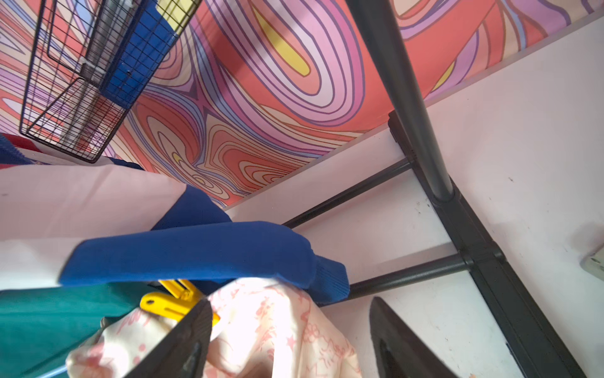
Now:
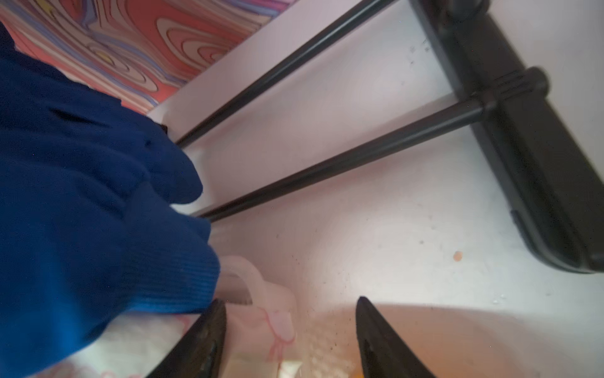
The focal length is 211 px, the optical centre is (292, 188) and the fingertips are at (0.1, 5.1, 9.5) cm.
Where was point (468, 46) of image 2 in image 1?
[449, 218]
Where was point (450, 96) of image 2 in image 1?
[450, 244]
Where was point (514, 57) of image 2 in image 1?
[480, 232]
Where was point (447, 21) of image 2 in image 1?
[434, 199]
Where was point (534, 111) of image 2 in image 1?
[498, 275]
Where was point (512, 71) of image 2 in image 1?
[479, 242]
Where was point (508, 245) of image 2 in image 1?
[510, 373]
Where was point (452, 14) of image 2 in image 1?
[436, 196]
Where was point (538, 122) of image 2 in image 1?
[500, 281]
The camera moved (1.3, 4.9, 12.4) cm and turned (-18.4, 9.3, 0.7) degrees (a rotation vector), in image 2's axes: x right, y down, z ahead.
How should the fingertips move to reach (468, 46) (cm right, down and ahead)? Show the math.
Same point in image 1: (449, 218)
Lens distortion: small, but non-square pixels can throw off triangulation
Estimated depth ≈ 16.9 cm
Right of the camera ≈ 14.2 cm
Down from the camera ≈ -10.6 cm
Offset = (right, down, depth) - fingertips = (14.2, -10.6, 16.9) - (0.1, 5.1, 9.5) = (14.1, -15.7, 7.4) cm
Between the fingers? no
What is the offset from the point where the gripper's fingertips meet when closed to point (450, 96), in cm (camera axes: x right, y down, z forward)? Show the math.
Same point in image 1: (450, 244)
Lens distortion: small, but non-square pixels can throw off triangulation
Estimated depth ≈ 20.2 cm
Right of the camera ≈ 15.2 cm
Down from the camera ≈ -8.3 cm
Offset = (right, down, depth) - fingertips = (15.2, -8.3, 20.2) - (0.1, 5.1, 9.5) = (15.1, -13.4, 10.7) cm
Between the fingers? no
